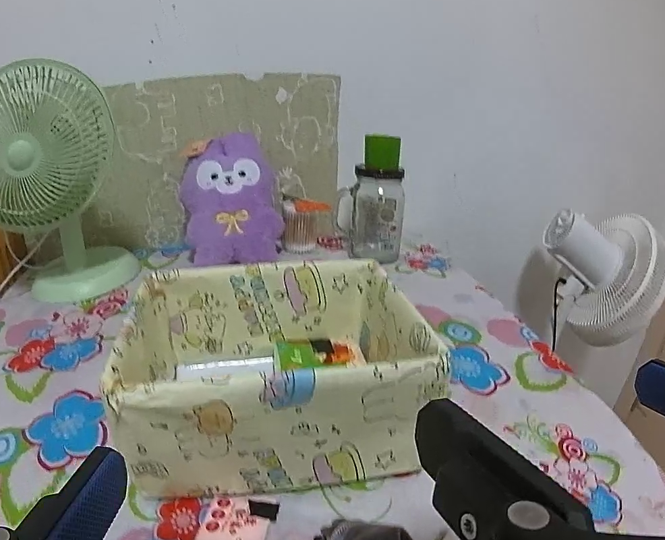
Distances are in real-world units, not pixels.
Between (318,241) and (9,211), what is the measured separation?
47.3cm

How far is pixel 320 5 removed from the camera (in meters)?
0.577

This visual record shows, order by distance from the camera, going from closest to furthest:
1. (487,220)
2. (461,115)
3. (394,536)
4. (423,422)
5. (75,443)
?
(423,422), (394,536), (75,443), (461,115), (487,220)

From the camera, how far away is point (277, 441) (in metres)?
0.212

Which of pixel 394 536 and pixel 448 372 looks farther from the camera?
pixel 448 372

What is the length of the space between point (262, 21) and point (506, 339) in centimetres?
57.2

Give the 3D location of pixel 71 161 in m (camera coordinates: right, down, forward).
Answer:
(-0.284, -0.133, 0.387)

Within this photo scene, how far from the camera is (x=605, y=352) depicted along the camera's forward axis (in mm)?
1067

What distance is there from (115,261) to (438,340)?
0.488m

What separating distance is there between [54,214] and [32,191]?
4.6cm

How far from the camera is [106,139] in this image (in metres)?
0.408

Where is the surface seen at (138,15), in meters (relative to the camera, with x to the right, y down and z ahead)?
(-0.284, -0.414, 0.509)

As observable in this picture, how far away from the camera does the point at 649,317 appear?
59.3cm

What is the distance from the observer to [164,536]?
0.195 m

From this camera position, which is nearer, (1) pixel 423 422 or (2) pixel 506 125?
(1) pixel 423 422

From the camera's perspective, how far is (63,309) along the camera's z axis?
449 millimetres

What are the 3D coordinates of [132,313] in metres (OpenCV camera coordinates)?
(-0.133, 0.026, 0.254)

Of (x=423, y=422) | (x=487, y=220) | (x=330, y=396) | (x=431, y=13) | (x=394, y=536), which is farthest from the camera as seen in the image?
(x=487, y=220)

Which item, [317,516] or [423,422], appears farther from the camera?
[317,516]

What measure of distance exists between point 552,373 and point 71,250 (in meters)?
0.622

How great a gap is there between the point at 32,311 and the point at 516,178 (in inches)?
34.35

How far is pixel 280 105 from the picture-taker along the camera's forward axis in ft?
2.064

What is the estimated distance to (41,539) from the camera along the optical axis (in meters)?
0.055
